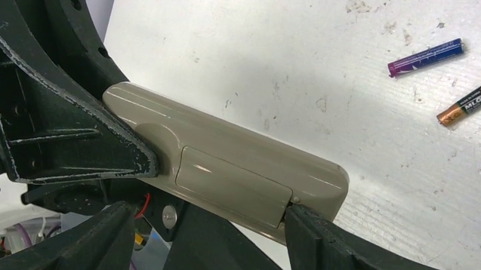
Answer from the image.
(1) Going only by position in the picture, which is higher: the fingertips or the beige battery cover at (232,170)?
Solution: The beige battery cover at (232,170)
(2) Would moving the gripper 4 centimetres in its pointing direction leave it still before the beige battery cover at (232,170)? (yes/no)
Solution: No
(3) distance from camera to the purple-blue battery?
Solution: 20.5 centimetres
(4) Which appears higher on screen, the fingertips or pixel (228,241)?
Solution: The fingertips
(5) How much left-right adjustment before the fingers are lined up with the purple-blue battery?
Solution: 15.2 centimetres right
